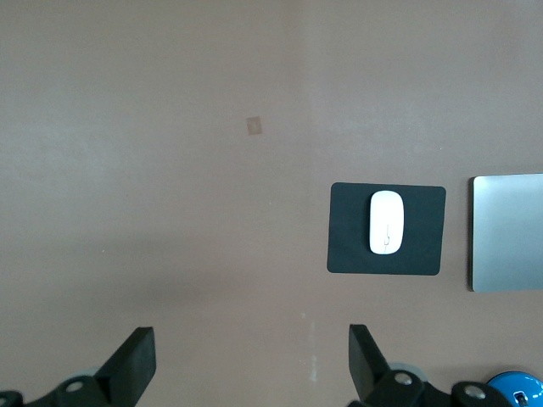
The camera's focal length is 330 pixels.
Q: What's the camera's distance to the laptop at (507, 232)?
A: About 593 millimetres from the camera.
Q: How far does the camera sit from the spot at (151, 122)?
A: Maybe 565 millimetres.
